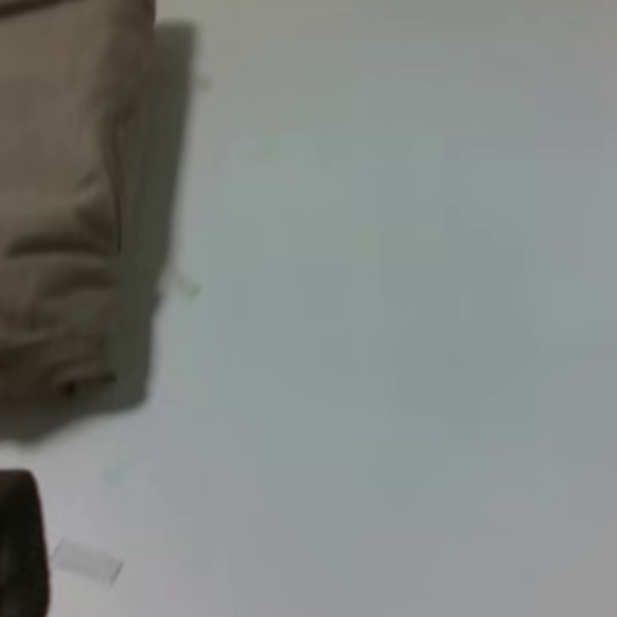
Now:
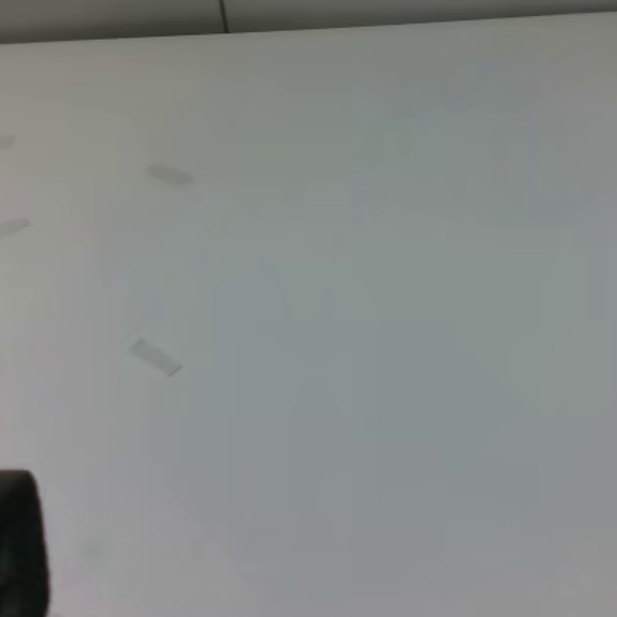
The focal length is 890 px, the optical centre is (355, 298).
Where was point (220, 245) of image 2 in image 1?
[243, 159]
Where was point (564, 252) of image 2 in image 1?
[607, 175]
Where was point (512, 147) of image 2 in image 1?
[555, 57]
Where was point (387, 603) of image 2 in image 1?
[411, 539]
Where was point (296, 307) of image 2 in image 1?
[322, 227]
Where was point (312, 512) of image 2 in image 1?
[336, 444]
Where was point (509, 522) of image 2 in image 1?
[538, 461]
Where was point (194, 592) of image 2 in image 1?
[214, 522]
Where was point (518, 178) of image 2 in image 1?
[560, 92]
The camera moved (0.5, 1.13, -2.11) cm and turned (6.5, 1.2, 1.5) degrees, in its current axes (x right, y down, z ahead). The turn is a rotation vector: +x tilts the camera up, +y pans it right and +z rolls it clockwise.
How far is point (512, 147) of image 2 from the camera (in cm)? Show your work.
Same point in image 1: (555, 57)
Lens distortion: small
Corrected for the turn = (555, 57) rotated by (-6.5, -1.2, -1.5) degrees = (526, 159)
Disparity in x = 526 - 512 = 14 px
Pixels from centre = 526 - 355 = 171 px
Depth = (focal length * move right - pixels from centre * move ahead) / disparity = (890 * 0.5 - 171 * (-2.11)) / 14 = (445 - (-360.81)) / 14 = 805.81 / 14 = 57.6 cm
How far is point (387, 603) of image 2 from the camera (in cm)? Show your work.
Same point in image 1: (411, 539)
Lens distortion: small
Corrected for the turn = (411, 539) rotated by (-6.5, -1.2, -1.5) degrees = (402, 650)
Disparity in y = 650 - 603 = 47 px
Pixels from centre = 650 - 298 = 352 px
Depth = (focal length * move down - pixels from centre * move ahead) / disparity = (890 * 1.13 - 352 * (-2.11)) / 47 = (1005.7 - (-742.72)) / 47 = 1748.42 / 47 = 37.2 cm
